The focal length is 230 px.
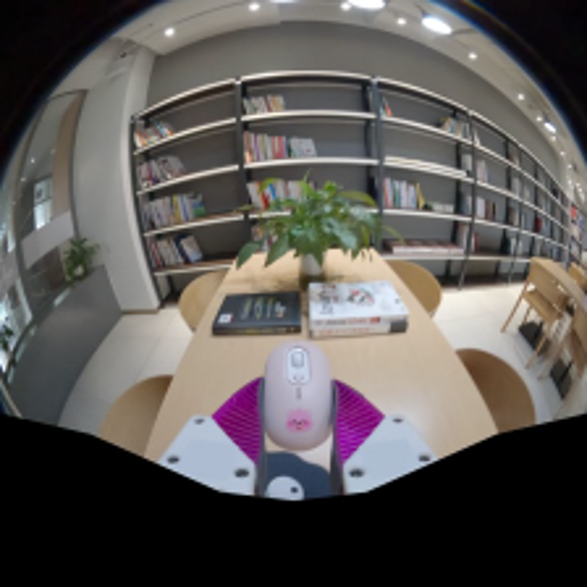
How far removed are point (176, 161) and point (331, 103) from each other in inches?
60.22

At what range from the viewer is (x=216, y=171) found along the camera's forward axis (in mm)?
1596

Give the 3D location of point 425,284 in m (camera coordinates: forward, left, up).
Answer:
(0.891, -0.580, 0.037)

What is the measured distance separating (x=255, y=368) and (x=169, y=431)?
251 millimetres

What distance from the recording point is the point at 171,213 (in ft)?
6.06

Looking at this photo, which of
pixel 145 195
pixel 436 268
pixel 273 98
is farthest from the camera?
pixel 436 268

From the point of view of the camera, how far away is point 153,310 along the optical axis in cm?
213.9

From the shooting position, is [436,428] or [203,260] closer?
[436,428]

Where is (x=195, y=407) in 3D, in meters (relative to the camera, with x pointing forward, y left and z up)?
(0.403, 0.206, -0.240)

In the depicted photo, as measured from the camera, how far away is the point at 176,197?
1.76 m

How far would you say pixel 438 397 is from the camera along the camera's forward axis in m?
0.38

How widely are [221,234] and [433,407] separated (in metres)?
2.23

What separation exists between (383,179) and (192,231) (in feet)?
6.18

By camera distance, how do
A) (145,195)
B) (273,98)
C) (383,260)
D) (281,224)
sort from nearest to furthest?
1. (281,224)
2. (383,260)
3. (273,98)
4. (145,195)

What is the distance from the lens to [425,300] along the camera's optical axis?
2.863 ft

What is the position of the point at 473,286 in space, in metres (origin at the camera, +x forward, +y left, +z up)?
(2.155, -2.184, 0.071)

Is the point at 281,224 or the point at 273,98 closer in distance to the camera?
the point at 281,224

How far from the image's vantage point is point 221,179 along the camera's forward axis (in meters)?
1.90

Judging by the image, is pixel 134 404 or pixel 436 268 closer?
pixel 134 404

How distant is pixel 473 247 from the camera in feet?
6.51

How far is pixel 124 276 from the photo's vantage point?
192.6 centimetres

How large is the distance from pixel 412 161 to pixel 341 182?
27.53 inches

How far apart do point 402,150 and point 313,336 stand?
2.11m
